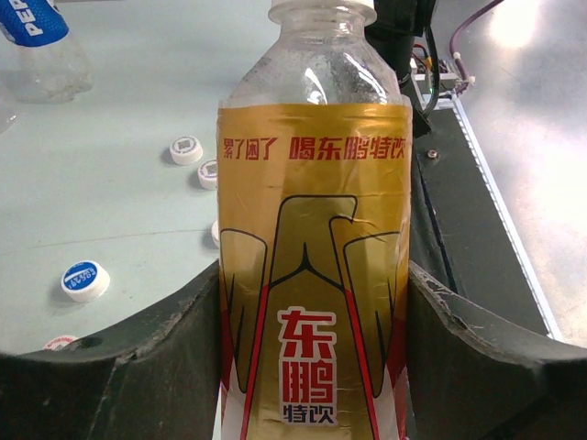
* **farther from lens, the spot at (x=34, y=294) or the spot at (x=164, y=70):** spot at (x=164, y=70)
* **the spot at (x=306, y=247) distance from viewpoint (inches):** 4.0
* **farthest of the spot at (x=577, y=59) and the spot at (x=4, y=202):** spot at (x=577, y=59)
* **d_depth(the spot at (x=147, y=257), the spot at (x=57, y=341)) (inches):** 2.0
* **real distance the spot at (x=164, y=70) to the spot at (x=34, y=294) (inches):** 11.8
